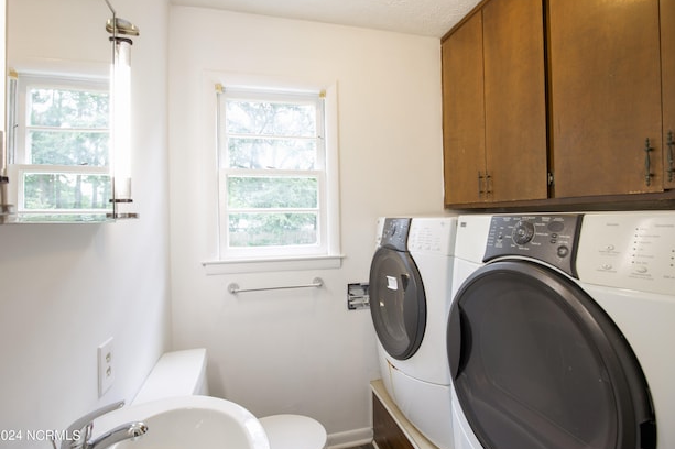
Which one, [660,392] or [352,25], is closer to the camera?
[660,392]

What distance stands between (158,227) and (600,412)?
170 centimetres

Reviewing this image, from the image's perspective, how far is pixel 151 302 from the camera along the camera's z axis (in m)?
1.31

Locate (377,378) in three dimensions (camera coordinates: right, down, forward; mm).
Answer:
(252, 980, 1884)

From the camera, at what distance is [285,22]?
5.74 ft

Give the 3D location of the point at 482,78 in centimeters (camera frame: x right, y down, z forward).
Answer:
(81, -81, 163)

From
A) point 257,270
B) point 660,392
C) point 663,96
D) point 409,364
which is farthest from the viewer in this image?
point 257,270

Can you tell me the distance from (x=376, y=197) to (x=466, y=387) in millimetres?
1152

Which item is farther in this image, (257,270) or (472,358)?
(257,270)

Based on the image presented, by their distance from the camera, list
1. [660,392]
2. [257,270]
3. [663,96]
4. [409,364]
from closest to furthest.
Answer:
1. [660,392]
2. [663,96]
3. [409,364]
4. [257,270]

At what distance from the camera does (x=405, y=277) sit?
4.66 feet

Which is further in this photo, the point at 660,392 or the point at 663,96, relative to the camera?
the point at 663,96

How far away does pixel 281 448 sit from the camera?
1.30m

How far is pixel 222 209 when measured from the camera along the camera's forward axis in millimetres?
1703

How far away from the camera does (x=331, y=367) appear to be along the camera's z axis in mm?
1814

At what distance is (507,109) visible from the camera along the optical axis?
4.92 feet

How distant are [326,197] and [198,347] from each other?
1125 millimetres

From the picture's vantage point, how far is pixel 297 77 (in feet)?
5.77

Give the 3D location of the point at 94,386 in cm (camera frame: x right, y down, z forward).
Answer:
(-69, 46, 82)

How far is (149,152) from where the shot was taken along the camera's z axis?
1.30 metres

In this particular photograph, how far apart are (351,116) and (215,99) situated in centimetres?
81

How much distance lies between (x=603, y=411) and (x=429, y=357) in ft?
2.17

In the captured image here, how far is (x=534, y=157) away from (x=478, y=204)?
41 cm
